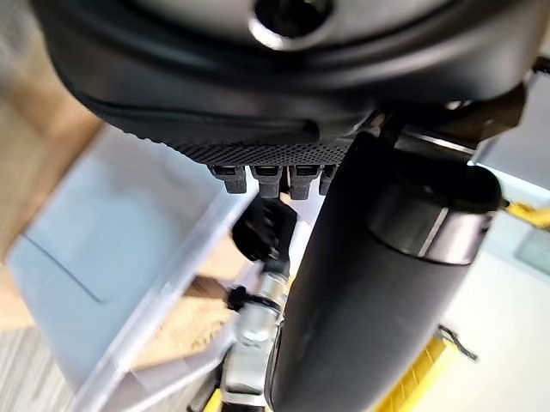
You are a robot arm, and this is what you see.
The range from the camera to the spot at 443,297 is 2 in.
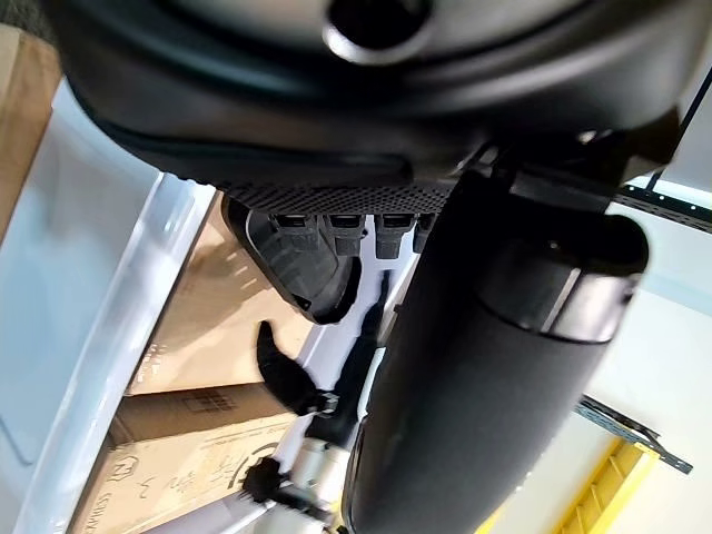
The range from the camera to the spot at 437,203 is 4 in.
